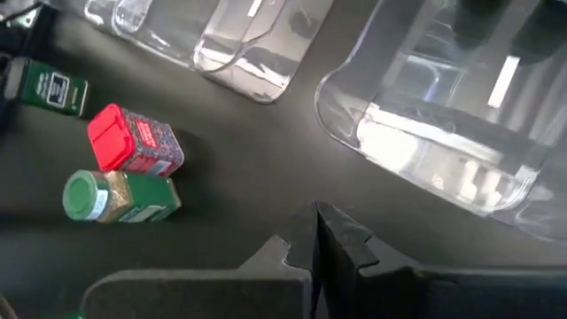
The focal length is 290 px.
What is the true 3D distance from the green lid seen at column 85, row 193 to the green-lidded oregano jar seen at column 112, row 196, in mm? 22 mm
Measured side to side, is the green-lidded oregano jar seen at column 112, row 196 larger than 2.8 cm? Yep
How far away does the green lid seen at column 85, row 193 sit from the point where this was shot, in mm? 260 mm
